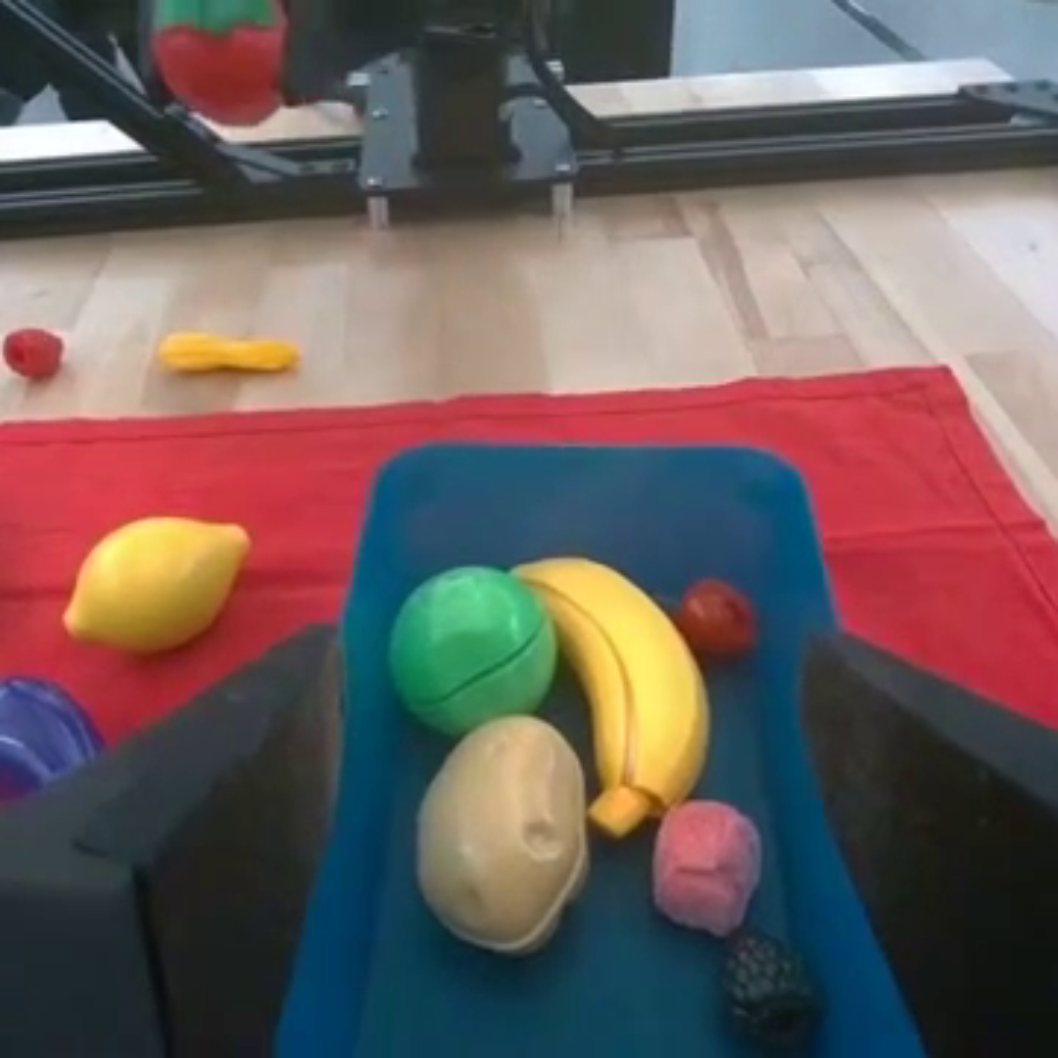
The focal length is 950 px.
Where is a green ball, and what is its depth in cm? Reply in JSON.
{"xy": [471, 636], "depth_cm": 26.2}
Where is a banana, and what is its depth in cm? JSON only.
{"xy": [621, 642], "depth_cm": 27.5}
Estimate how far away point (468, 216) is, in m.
0.55
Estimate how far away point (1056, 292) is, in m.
0.46
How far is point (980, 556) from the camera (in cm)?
33.5
